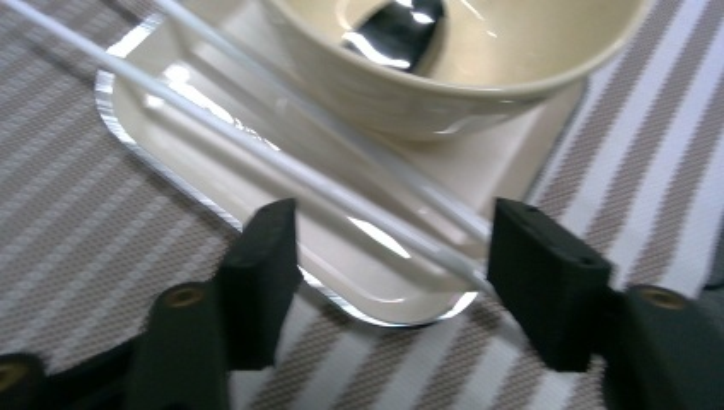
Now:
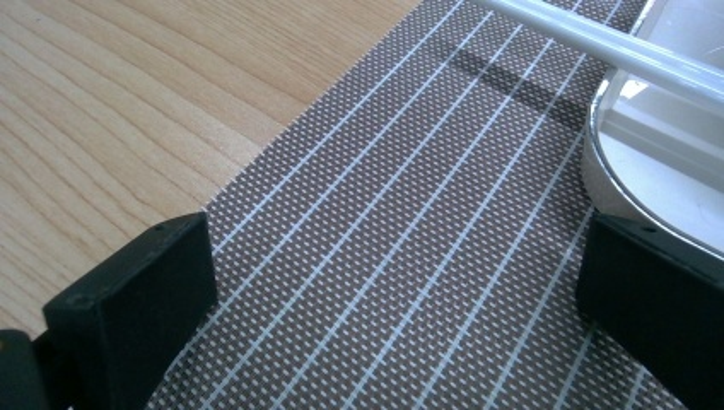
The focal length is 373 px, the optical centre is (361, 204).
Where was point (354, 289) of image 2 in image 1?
out of view
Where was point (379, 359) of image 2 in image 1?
out of view
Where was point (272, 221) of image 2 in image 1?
out of view
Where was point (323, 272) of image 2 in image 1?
out of view
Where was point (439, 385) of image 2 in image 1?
out of view
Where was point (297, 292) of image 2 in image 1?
out of view
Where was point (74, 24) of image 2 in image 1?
out of view
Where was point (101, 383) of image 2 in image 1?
on the gripper
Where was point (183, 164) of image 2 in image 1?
out of view
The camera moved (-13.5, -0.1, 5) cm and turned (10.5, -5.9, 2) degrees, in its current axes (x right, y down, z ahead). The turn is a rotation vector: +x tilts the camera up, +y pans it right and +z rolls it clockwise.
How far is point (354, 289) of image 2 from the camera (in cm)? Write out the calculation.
In image 1: out of view, so can't triangulate
Depth by eye: about 9.6 cm
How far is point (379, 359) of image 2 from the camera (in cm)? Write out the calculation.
In image 1: out of view, so can't triangulate
Depth by eye: about 8.8 cm
